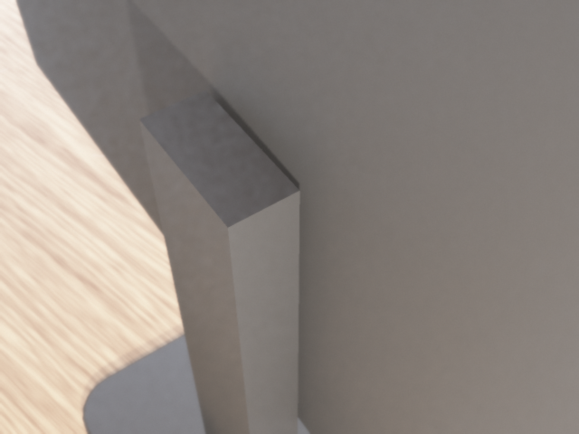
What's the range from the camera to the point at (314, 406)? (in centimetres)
From where the picture was taken, the point at (314, 406) is about 31.8 cm away.
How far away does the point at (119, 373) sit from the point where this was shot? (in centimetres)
The distance from the camera to the point at (119, 373) is 48.7 cm.
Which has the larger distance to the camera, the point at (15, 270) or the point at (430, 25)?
Measured from the camera, the farther of the point at (15, 270) and the point at (430, 25) is the point at (15, 270).
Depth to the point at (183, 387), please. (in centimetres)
The z-distance from the camera to the point at (183, 387) is 48.0 cm.
